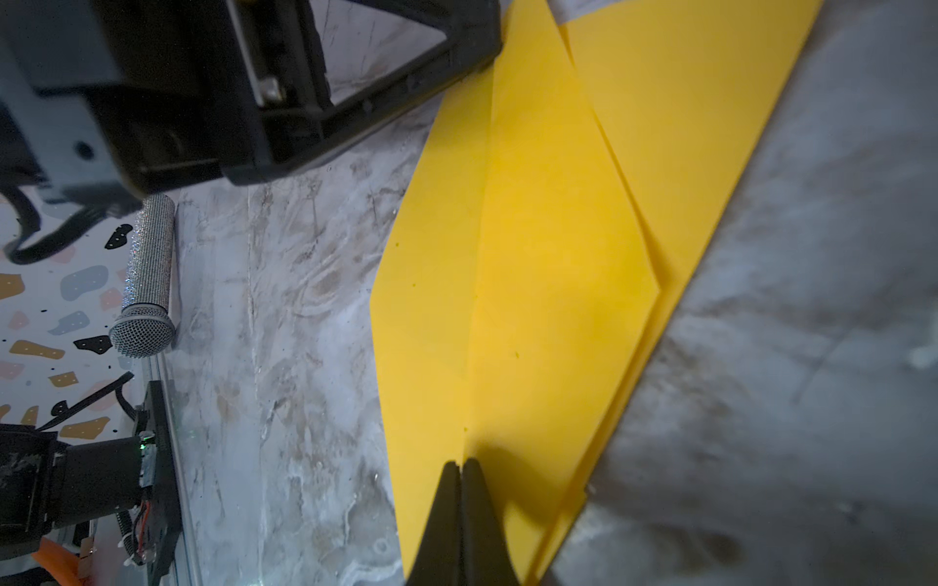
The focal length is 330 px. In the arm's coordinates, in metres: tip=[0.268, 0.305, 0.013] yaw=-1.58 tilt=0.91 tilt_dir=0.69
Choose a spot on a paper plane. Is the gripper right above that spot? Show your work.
Paper plane: pixel (533, 279)
Going straight down, the gripper lands at: (467, 474)
Offset right in the picture ≈ 0.025 m
Offset up in the picture ≈ 0.051 m
Picture right, in the arm's axes = (cos(yaw), sin(yaw)) = (cos(-1.58), sin(-1.58)) = (-0.009, -1.000)
Picture up, in the arm's axes = (-sin(yaw), cos(yaw)) = (1.000, -0.009)
Move = offset right × picture right + offset up × picture up = 0.025 × (-0.009, -1.000) + 0.051 × (1.000, -0.009) = (0.051, -0.025) m
Target = tip + move = (0.268, 0.305) + (0.051, -0.025) = (0.319, 0.280) m
Distance to move = √(0.051² + (-0.025)²) = 0.057 m
Lined up (within 0.02 m)? 0.057 ≥ 0.02, so no
